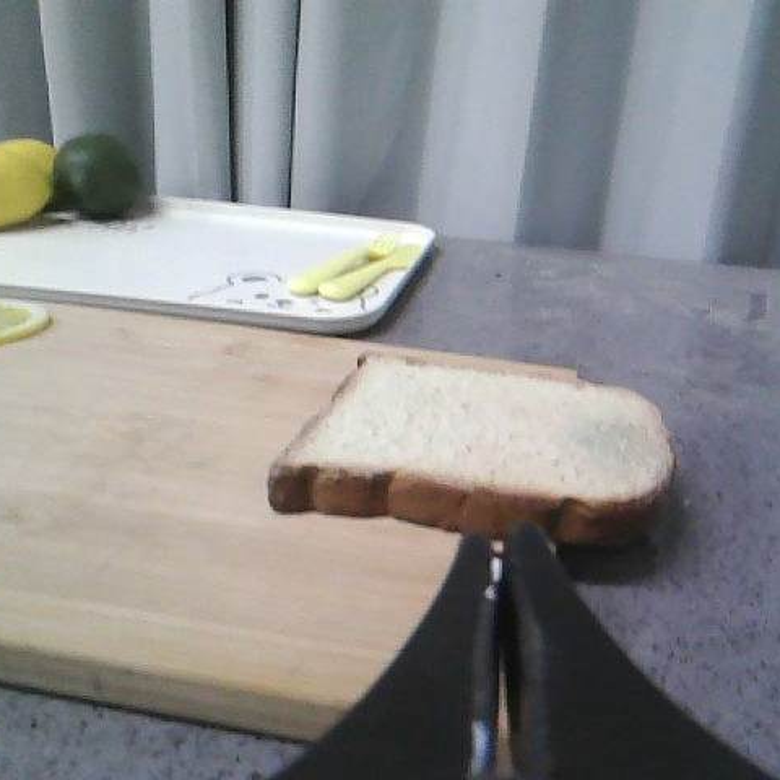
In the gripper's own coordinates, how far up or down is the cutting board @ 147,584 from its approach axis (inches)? 2.8 down
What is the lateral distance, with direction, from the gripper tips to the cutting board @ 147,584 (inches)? 4.2 left
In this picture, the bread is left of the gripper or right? left
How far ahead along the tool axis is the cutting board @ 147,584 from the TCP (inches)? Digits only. 4.0
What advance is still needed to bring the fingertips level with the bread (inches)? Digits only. 6.6
